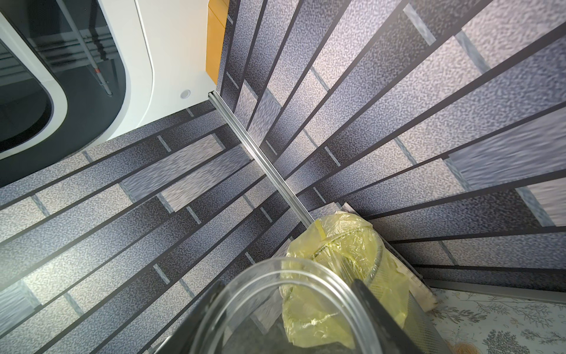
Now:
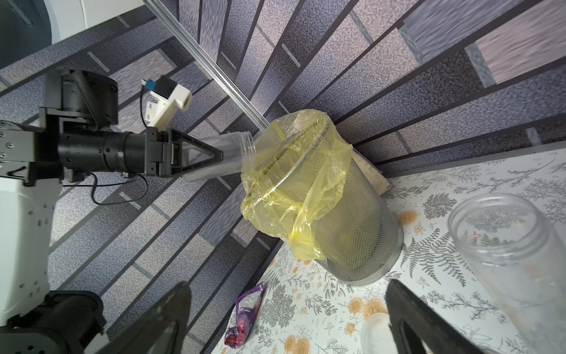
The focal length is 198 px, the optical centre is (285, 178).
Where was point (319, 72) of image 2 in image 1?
[359, 174]
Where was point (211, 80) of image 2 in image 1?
[252, 160]
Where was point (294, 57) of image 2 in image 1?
[335, 158]
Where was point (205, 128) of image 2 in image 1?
[241, 204]
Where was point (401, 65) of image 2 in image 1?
[446, 187]
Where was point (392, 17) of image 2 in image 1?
[437, 150]
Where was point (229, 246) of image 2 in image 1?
[249, 335]
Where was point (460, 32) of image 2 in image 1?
[509, 175]
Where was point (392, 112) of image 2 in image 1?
[435, 223]
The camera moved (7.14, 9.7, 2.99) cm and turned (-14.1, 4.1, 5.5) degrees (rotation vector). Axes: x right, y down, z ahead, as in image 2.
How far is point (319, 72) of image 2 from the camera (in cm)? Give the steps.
Match in image 1: (359, 174)
Lens distortion: small, but non-square pixels can throw off triangulation
Depth ≈ 53.4 cm
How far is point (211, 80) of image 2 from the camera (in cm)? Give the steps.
Match in image 1: (252, 160)
Lens distortion: small, but non-square pixels can throw off triangulation
Depth ≈ 78.4 cm
